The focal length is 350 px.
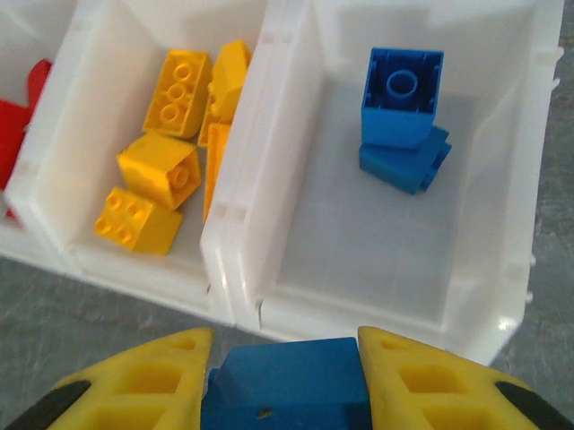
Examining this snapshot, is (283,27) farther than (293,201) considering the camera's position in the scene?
No

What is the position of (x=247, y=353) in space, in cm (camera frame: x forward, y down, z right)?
(8.6, 3.5, -1.1)

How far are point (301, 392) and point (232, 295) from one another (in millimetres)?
107

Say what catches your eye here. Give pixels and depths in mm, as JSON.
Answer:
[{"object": "blue lego", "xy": [287, 389], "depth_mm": 74}]

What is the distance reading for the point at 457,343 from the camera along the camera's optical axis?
6.06 inches

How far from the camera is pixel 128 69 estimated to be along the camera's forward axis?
0.228 metres

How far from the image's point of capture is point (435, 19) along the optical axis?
16.6cm

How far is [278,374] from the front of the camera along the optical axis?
0.256ft

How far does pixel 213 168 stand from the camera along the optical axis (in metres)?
0.221

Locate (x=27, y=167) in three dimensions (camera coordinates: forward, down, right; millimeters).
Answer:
(188, -24, -143)

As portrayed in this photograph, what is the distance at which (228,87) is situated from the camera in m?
0.196

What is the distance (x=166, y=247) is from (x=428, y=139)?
178 mm

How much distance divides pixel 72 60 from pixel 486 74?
233mm

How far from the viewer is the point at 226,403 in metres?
0.071

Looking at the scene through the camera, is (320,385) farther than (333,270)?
No

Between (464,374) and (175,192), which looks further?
(175,192)

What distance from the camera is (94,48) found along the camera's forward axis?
201 millimetres

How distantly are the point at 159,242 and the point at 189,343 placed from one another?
0.161 m
